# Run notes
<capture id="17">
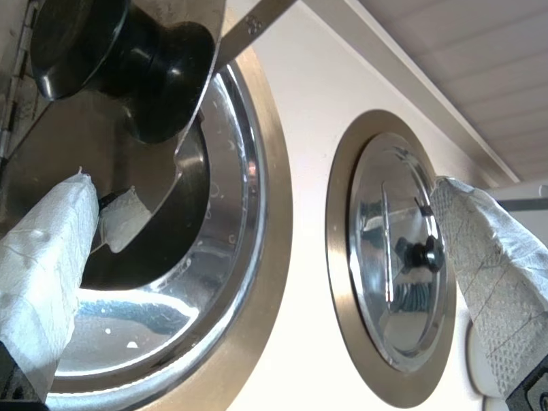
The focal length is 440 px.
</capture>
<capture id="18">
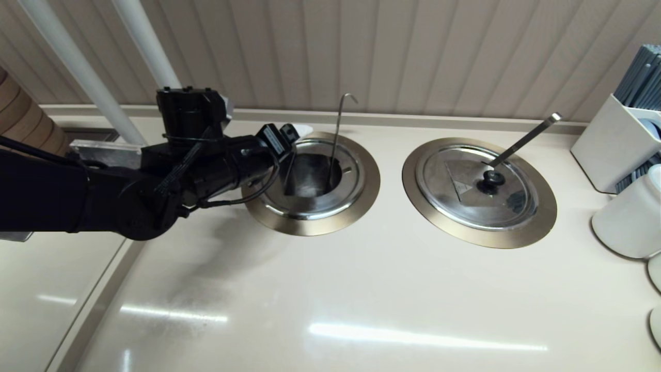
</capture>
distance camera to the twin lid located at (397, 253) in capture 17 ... 0.451 m.
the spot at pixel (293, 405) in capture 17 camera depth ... 0.303 m.
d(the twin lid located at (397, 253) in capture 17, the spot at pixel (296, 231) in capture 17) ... 0.152 m.
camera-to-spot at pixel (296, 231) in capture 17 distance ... 0.345 m.
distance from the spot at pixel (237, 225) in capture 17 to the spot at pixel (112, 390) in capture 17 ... 0.126 m.
